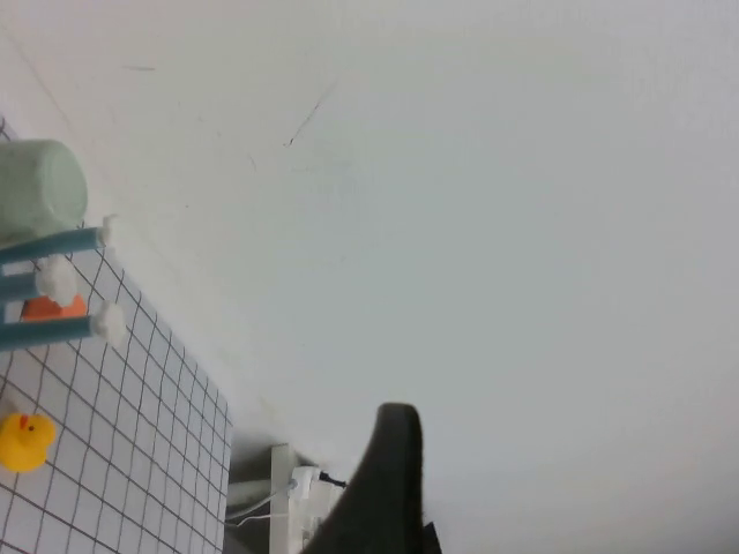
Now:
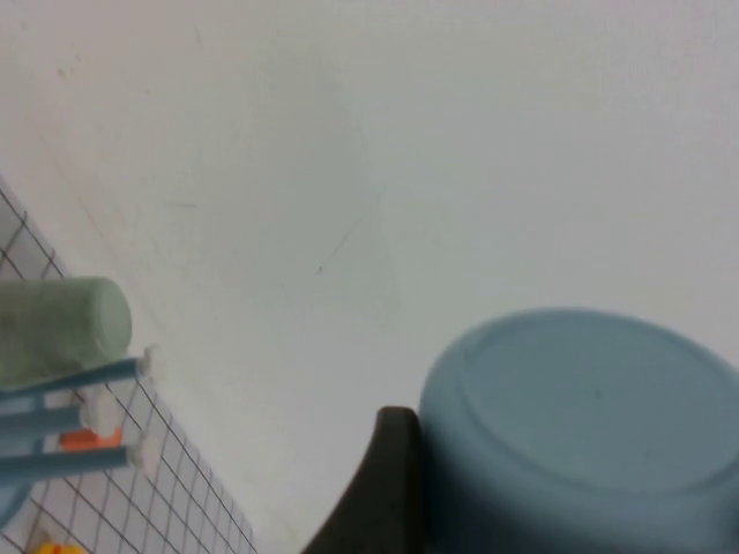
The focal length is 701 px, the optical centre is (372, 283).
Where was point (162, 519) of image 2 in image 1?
[135, 394]
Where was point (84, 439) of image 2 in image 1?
[48, 310]
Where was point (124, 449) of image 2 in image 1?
[87, 319]
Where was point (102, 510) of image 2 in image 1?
[70, 383]
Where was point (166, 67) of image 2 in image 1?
out of view
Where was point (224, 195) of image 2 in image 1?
[183, 57]
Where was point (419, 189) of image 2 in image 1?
[393, 53]
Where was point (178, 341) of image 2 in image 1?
[142, 216]
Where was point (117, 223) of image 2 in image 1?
[69, 87]
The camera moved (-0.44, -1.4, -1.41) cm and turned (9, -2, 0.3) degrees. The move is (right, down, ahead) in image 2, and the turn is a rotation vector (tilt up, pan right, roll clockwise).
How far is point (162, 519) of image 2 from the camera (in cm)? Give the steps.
In image 1: (135, 394)
Lens distortion: small
With the camera's turn undone = (135, 394) rotated by (-9, 2, -0.3) degrees = (154, 510)
Parallax in y = 510 − 519 = -9 px, too small to triangulate
Depth ≈ 77.0 cm
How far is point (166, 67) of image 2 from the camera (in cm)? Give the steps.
In image 1: out of view, so can't triangulate
Depth ≈ 56.4 cm
